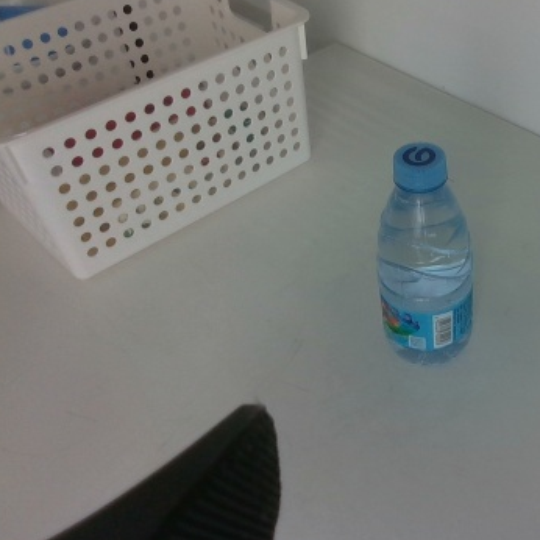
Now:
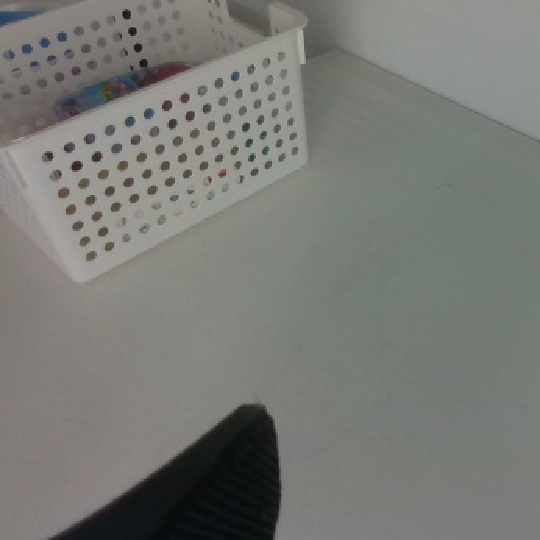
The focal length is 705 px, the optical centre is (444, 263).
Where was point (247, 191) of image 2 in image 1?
[249, 186]
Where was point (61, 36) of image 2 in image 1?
[62, 31]
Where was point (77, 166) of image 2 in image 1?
[78, 161]
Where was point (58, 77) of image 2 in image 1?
[59, 72]
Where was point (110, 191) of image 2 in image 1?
[111, 186]
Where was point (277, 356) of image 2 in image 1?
[278, 352]
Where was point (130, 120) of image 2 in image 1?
[131, 116]
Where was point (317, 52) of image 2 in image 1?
[318, 47]
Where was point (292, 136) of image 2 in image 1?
[294, 131]
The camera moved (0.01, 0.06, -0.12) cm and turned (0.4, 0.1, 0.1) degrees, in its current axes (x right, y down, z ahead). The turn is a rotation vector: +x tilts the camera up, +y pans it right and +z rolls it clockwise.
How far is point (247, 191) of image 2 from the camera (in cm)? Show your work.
Same point in image 1: (249, 186)
Lens distortion: small
Without the rotation = (249, 186) rotated by (-0.4, -0.1, -0.1) degrees = (248, 191)
Disparity in x = 248 − 247 = 1 px, too small to triangulate
Depth by eye ≈ 65.9 cm
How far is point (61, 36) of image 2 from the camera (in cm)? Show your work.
Same point in image 1: (62, 31)
Lens distortion: small
Without the rotation = (62, 31) rotated by (-0.4, -0.1, -0.1) degrees = (61, 37)
Disparity in y = 37 − 36 = 1 px, too small to triangulate
Depth by eye ≈ 63.8 cm
